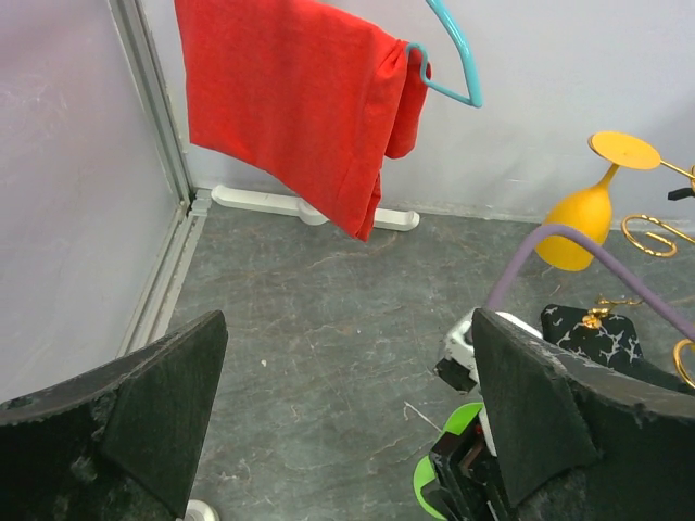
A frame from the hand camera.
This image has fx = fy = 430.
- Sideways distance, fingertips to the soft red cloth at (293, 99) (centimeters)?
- Left: 6.0 centimeters
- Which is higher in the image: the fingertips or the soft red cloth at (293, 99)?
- The soft red cloth at (293, 99)
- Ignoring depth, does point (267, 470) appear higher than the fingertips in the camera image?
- No
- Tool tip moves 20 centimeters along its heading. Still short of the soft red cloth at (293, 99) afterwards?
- Yes
